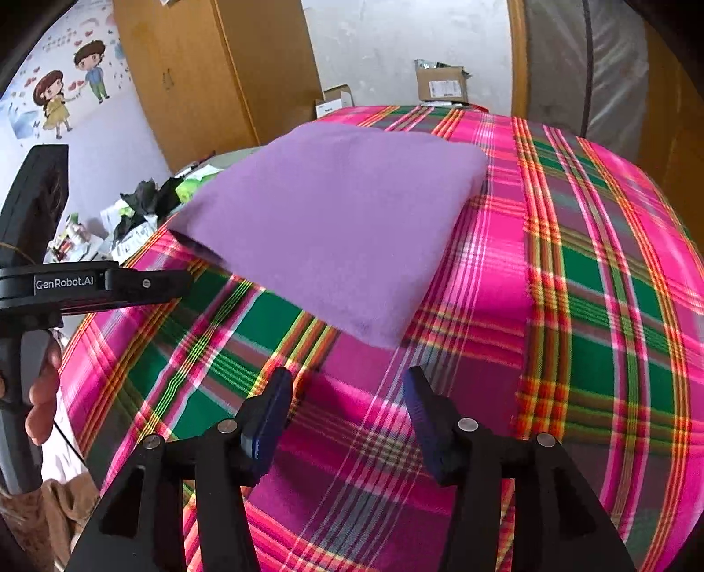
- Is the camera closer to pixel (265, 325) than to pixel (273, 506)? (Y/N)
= N.
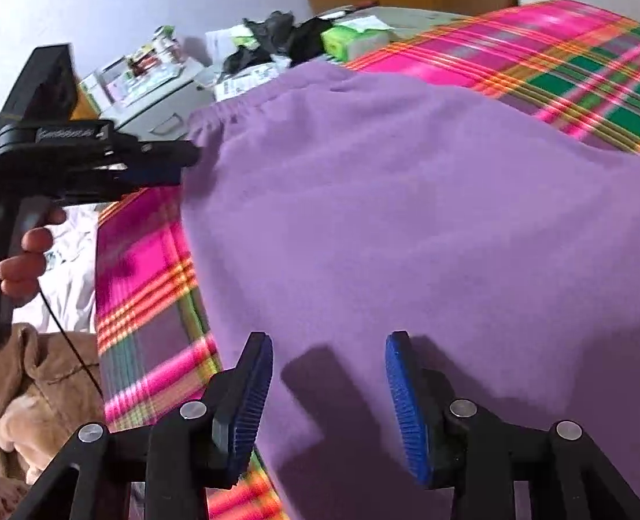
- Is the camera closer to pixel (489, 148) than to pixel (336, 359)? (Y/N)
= N.
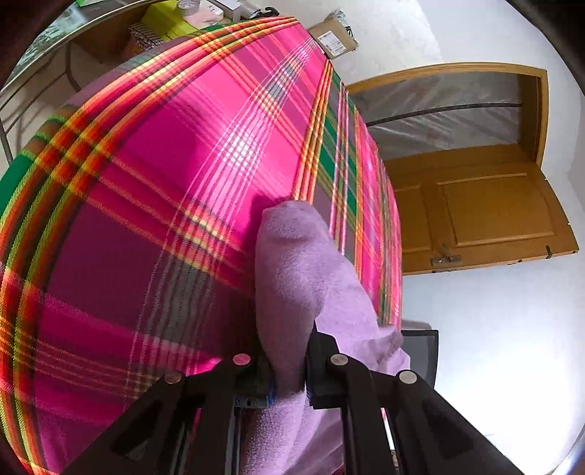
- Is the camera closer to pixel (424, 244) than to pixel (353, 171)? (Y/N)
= N.
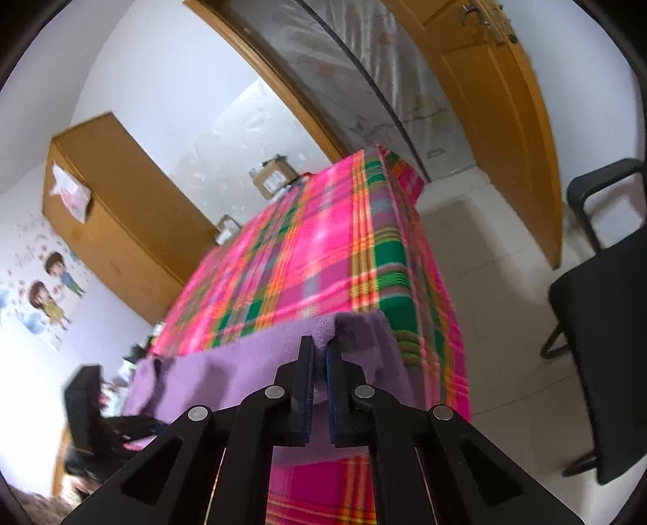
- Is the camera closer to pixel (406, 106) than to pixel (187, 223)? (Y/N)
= Y.
